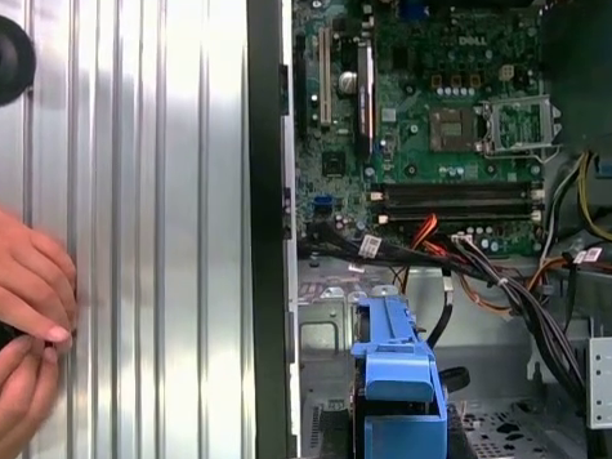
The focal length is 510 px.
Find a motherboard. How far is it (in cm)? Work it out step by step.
Location: (423, 119)
Opposite edges: (409, 237), (427, 16)
Size in the image = √((427 - 409)² + (237 - 16)²) = 222 px
True size ≈ 20.6 cm
Depth = focal length · true size / size in the image = 510 · 20.6 / 222 = 47.3 cm
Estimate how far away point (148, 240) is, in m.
0.470
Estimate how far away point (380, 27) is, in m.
0.469
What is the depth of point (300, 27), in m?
0.463
